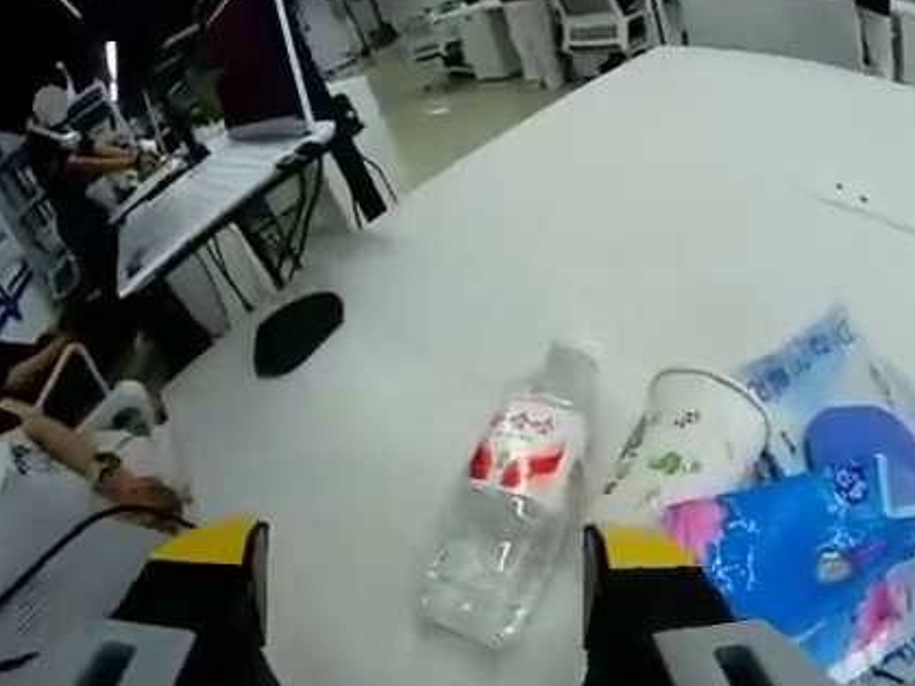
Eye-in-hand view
The real-world length of the mouse at (297, 332) comes to approximately 4.1 in.
As the crow flies, the paper cup at (680, 434) to the white table at (726, 192) is 12.7 in.
